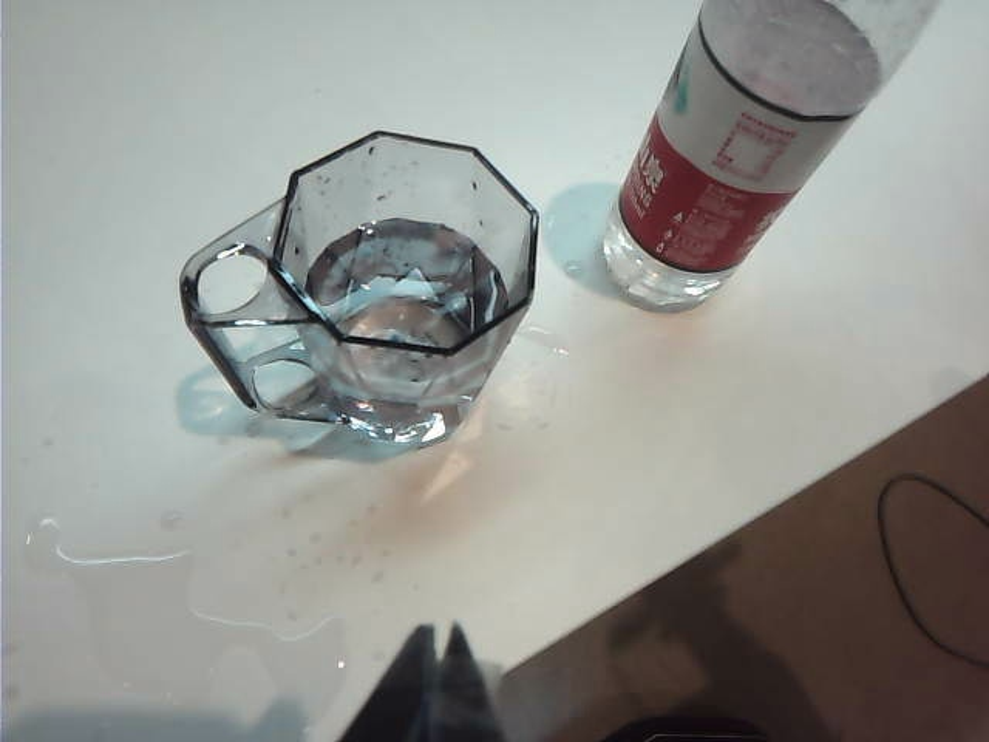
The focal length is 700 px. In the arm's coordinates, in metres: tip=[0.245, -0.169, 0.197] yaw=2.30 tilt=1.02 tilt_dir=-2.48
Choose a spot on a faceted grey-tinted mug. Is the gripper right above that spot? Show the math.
Faceted grey-tinted mug: at (362, 305)
Going straight down, the gripper lands at: (414, 721)
Offset right in the picture: about -0.036 m
Offset up in the picture: about 0.154 m
Picture right, in the arm's axes = (cos(yaw), sin(yaw)) = (cos(2.30), sin(2.30)) = (-0.666, 0.746)
Picture up, in the arm's axes = (-sin(yaw), cos(yaw)) = (-0.746, -0.666)
Move = offset right * picture right + offset up * picture up = -0.036 * (-0.666, 0.746) + 0.154 * (-0.746, -0.666) = (-0.091, -0.129) m
New position = tip + move = (0.245, -0.169) + (-0.091, -0.129) = (0.154, -0.298) m
Distance to move = sqrt((-0.091)^2 + (-0.129)^2) = 0.158 m
Lined up (within 0.02 m)? 0.158 >= 0.02, so no
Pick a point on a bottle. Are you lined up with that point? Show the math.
Bottle: at (774, 76)
Going straight down, the gripper lands at: (414, 721)
Offset right in the picture: about 0.095 m
Offset up in the picture: about 0.182 m
Picture right, in the arm's axes = (cos(yaw), sin(yaw)) = (cos(2.30), sin(2.30)) = (-0.666, 0.746)
Picture up, in the arm's axes = (-sin(yaw), cos(yaw)) = (-0.746, -0.666)
Move = offset right * picture right + offset up * picture up = 0.095 * (-0.666, 0.746) + 0.182 * (-0.746, -0.666) = (-0.199, -0.050) m
New position = tip + move = (0.245, -0.169) + (-0.199, -0.050) = (0.046, -0.219) m
Distance to move = sqrt((-0.199)^2 + (-0.050)^2) = 0.205 m
Lined up (within 0.02 m)? 0.205 >= 0.02, so no
